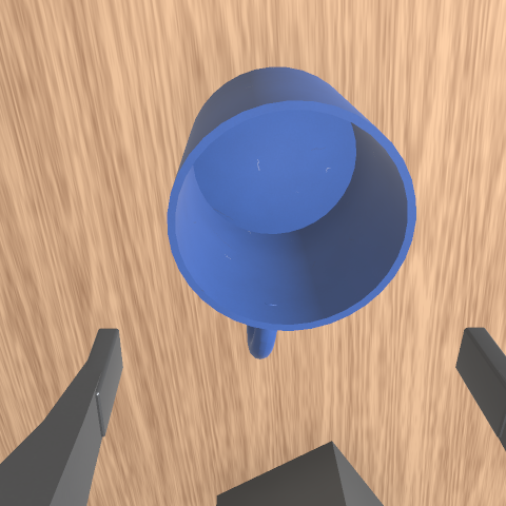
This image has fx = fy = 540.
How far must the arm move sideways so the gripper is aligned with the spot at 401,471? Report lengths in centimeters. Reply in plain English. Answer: 10.3 centimeters to the right.
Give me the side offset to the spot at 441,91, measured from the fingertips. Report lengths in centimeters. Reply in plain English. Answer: 8.6 centimeters to the right or so.
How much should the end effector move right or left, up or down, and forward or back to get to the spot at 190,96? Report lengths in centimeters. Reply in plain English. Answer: That's 3.8 centimeters to the left, 5.3 centimeters up and 13.6 centimeters forward.
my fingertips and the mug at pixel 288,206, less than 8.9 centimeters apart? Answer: No
